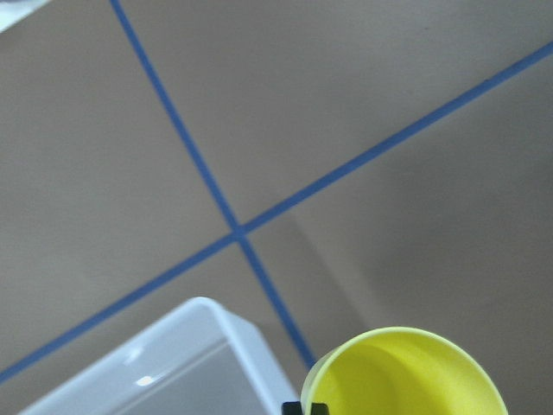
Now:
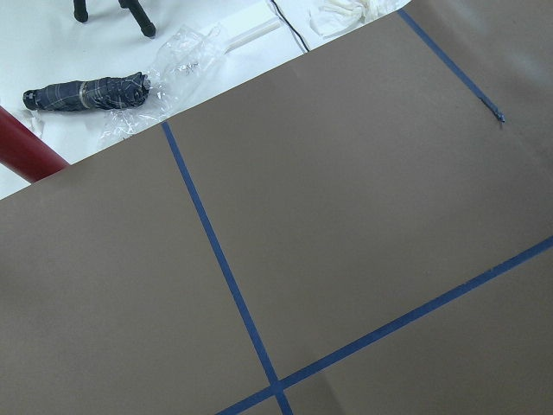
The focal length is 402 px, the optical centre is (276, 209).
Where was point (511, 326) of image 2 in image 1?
[519, 139]
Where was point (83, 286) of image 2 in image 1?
[24, 154]
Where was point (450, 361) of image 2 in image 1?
[442, 186]
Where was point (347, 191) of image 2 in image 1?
[317, 15]
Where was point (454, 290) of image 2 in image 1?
[447, 108]
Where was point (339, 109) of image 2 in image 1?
out of view
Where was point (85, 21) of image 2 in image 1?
out of view
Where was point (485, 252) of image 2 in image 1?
[485, 60]
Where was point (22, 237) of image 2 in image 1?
out of view
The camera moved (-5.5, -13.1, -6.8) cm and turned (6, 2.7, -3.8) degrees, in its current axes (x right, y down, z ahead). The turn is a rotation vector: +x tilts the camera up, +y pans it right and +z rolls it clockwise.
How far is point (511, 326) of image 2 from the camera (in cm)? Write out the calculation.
Match in image 1: (519, 139)
Lens distortion: small
With the camera's turn undone = (519, 139) rotated by (-6, -2.7, 3.8) degrees = (494, 198)
Disparity in y = 198 - 326 = -128 px
Pixels from centre = 198 - 209 = -11 px
Depth = (focal length * move down - pixels from centre * move ahead) / disparity = (402 * (-13.1) - (-11) * (-6.8)) / (-128) = (-5266.2 - 74.8) / (-128) = -5341 / (-128) = 41.7 cm
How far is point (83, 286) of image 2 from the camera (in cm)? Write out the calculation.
Match in image 1: (24, 154)
Lens distortion: small
With the camera's turn undone = (24, 154) rotated by (-6, -2.7, 3.8) degrees = (3, 178)
Disparity in y = 178 - 286 = -108 px
Pixels from centre = 178 - 209 = -31 px
Depth = (focal length * move down - pixels from centre * move ahead) / disparity = (402 * (-13.1) - (-31) * (-6.8)) / (-108) = (-5266.2 - 210.8) / (-108) = -5477 / (-108) = 50.7 cm
